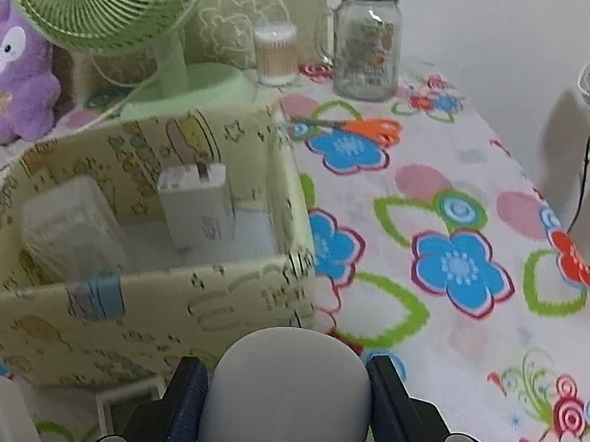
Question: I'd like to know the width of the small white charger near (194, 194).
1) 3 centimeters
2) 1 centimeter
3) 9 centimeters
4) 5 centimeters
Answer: 4

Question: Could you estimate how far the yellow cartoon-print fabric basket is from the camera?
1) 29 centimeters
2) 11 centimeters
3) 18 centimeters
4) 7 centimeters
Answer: 3

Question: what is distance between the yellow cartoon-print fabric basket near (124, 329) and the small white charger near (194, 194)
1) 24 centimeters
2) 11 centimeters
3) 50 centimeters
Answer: 2

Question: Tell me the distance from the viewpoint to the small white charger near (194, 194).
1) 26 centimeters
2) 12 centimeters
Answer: 1

